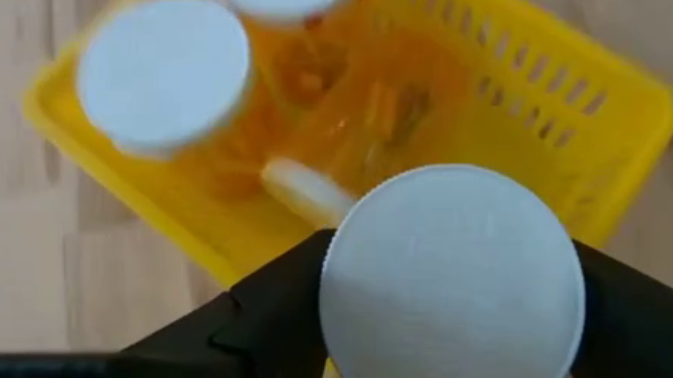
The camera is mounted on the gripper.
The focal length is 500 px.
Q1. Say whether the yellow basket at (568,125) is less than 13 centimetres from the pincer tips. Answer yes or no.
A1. yes

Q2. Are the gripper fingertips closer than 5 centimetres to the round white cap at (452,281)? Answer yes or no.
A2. yes

